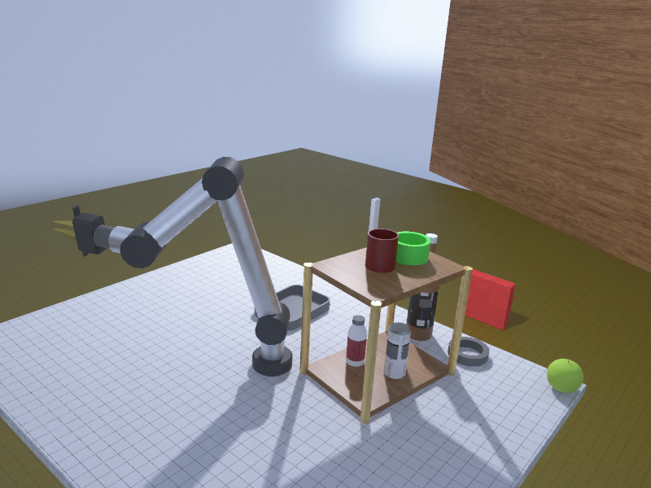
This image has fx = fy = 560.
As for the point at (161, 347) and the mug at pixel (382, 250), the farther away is the point at (161, 347).
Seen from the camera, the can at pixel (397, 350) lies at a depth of 133 centimetres.
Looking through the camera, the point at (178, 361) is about 142 centimetres away.
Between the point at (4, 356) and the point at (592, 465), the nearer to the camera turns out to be the point at (4, 356).
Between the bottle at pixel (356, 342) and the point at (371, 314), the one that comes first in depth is the point at (371, 314).
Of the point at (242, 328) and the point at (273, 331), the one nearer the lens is the point at (273, 331).
